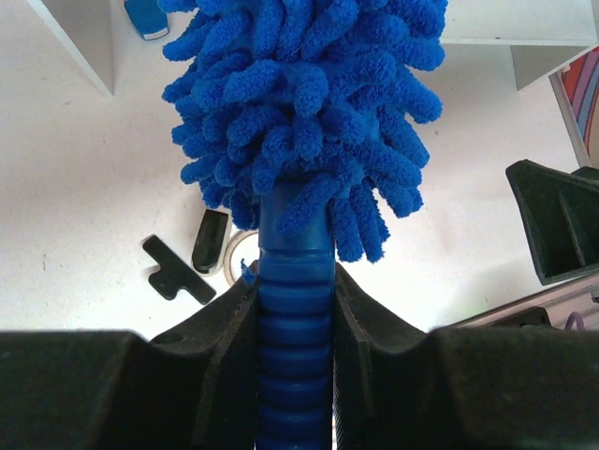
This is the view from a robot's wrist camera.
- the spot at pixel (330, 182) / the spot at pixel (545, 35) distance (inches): 17.6
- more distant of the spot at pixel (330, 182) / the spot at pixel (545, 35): spot at pixel (545, 35)
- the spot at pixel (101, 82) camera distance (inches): 16.1
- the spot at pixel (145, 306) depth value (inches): 16.6
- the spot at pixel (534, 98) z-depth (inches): 21.2
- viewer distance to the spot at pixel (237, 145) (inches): 4.2
